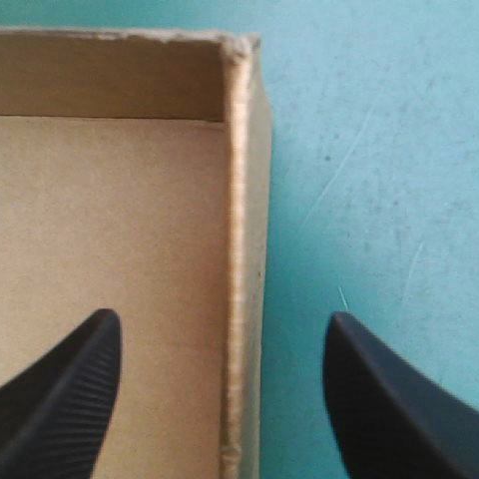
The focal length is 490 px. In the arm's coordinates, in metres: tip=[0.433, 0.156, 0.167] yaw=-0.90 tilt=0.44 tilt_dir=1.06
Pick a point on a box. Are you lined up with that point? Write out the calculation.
Box: at (83, 169)
Spot straight below the gripper: (221, 345)
Offset right in the picture ≈ -0.071 m
Offset up in the picture ≈ 0.055 m
Picture right, in the arm's axes = (cos(yaw), sin(yaw)) = (cos(-0.90), sin(-0.90)) = (0.622, -0.783)
Picture up, in the arm's axes = (-sin(yaw), cos(yaw)) = (0.783, 0.622)
Move = offset right × picture right + offset up × picture up = -0.071 × (0.622, -0.783) + 0.055 × (0.783, 0.622) = (-0.001, 0.090) m
New position = tip + move = (0.433, 0.156) + (-0.001, 0.090) = (0.432, 0.246) m
Distance to move = √((-0.001)² + 0.090²) = 0.090 m
Lined up (within 0.02 m)? 0.090 ≥ 0.02, so no
